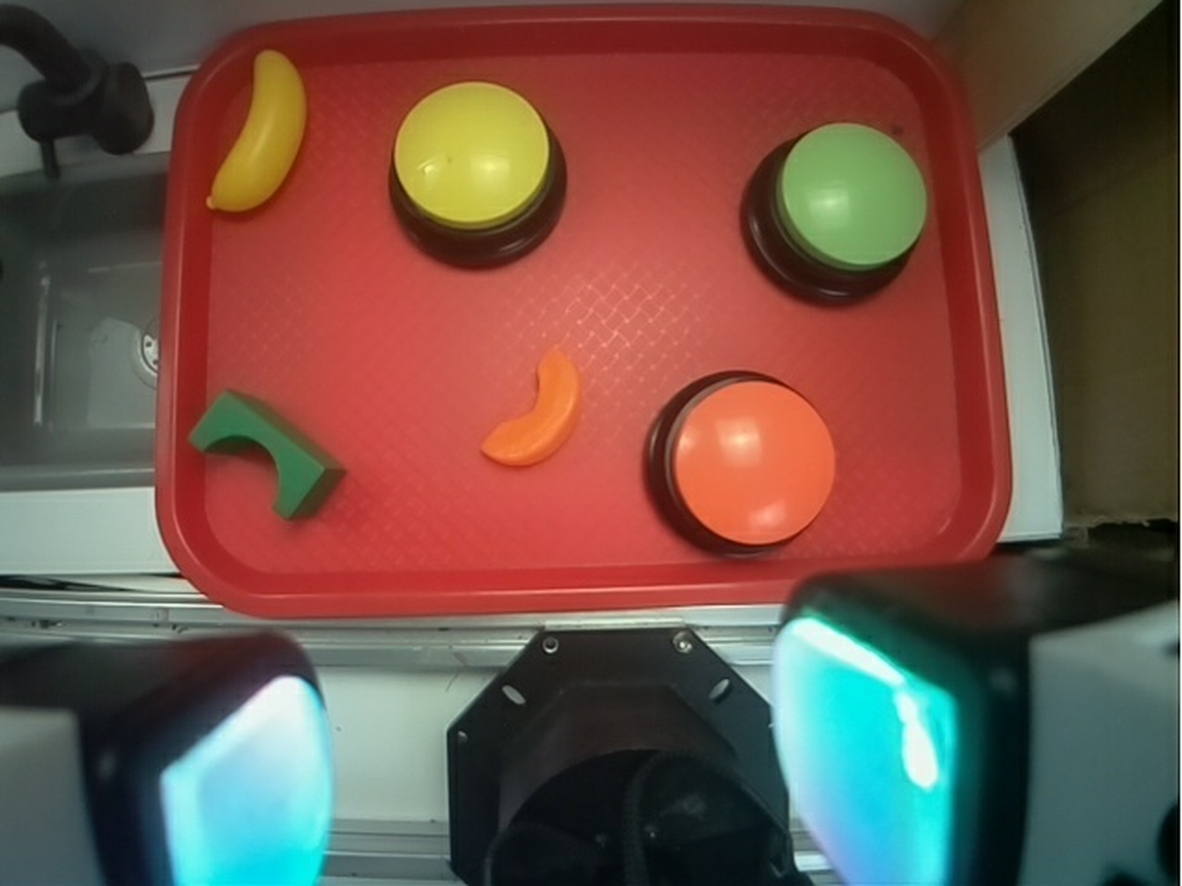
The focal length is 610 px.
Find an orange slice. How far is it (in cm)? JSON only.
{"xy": [540, 416], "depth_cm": 28.3}
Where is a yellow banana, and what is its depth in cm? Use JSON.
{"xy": [259, 130], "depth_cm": 28.5}
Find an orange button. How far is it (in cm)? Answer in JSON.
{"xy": [747, 462], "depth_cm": 26.6}
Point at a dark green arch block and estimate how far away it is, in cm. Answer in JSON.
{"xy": [279, 438], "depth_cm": 26.0}
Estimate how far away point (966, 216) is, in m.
0.297
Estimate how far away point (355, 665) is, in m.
0.288
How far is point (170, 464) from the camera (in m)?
0.276
